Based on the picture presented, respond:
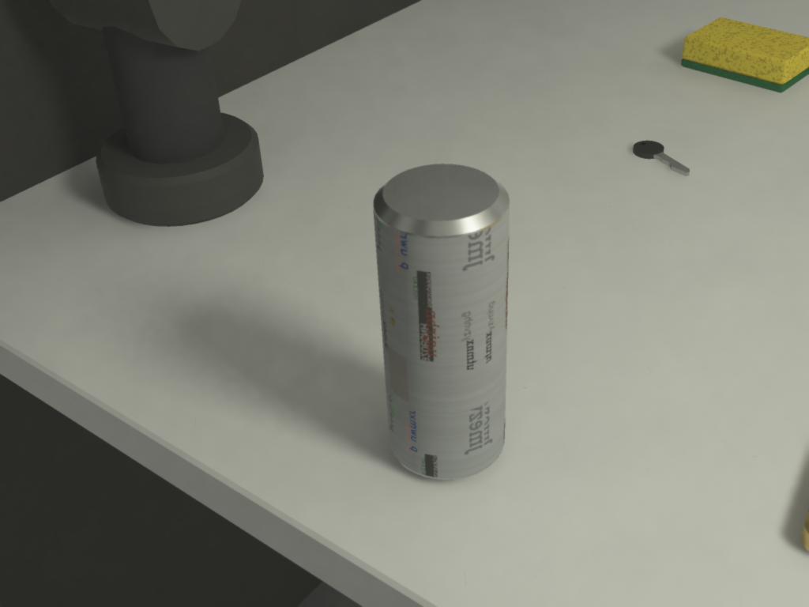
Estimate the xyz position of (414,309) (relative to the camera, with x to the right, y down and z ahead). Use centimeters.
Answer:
(0.4, 0.2, 38.9)

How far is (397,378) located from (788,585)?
0.573 ft

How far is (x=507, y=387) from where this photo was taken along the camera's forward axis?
494 millimetres

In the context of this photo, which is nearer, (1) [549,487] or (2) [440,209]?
(2) [440,209]

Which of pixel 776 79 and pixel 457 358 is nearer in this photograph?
pixel 457 358

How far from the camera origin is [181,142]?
62.3 cm

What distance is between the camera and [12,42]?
63.9 cm

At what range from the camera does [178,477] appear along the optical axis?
481mm

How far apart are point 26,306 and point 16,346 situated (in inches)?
1.50

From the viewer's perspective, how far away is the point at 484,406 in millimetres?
421

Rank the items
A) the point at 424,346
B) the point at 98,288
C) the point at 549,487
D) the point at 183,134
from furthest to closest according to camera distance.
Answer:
the point at 183,134 > the point at 98,288 > the point at 549,487 > the point at 424,346

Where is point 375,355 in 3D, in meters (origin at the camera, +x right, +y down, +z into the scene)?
(-0.015, 0.027, 0.519)

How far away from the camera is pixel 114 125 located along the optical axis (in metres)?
0.724

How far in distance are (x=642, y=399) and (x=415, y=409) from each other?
127 millimetres

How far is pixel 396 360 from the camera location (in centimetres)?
41.2

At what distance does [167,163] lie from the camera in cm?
62.9

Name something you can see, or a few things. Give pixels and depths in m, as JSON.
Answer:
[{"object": "sponge", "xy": [747, 54], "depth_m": 0.761}, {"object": "key", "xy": [658, 153], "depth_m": 0.680}]

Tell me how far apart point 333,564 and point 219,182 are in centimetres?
28.8
